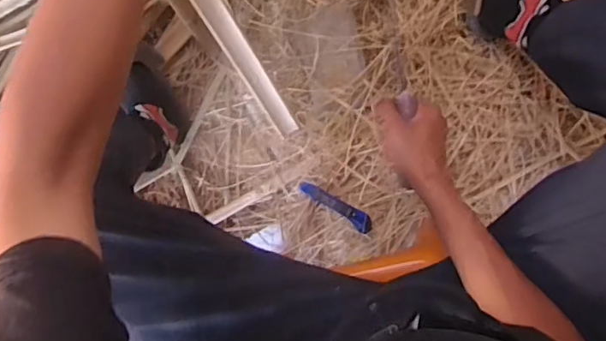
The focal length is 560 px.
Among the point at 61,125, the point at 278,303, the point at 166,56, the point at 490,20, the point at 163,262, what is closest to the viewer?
the point at 61,125

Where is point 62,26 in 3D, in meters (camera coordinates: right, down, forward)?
(-0.149, -0.090, 0.352)

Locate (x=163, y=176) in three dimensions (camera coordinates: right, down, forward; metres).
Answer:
(-0.250, 0.011, 1.016)

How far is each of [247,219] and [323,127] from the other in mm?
220

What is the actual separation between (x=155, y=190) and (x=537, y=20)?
0.693m

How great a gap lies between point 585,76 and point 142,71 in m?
0.659

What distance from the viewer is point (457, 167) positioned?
94.3 cm

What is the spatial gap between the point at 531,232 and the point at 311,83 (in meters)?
0.470

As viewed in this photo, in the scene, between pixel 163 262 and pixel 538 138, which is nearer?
pixel 163 262

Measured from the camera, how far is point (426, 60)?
0.918 metres

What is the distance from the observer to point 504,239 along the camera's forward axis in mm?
599

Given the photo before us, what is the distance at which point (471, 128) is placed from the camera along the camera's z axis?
0.932m

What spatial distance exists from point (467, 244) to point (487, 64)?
17.55 inches

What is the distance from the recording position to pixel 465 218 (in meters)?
0.600

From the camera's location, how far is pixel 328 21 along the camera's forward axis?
92.8 cm

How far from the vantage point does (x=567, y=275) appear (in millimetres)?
550

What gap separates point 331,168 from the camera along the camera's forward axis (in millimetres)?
929

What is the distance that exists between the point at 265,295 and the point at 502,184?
1.712 feet

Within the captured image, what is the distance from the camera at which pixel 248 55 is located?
2.689 feet

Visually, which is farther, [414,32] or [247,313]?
[414,32]

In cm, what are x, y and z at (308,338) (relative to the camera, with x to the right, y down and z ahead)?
(0.7, 18.5, 61.6)

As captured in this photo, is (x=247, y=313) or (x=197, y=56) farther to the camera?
(x=197, y=56)

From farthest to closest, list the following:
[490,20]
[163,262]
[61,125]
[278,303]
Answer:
[490,20] > [278,303] > [163,262] > [61,125]
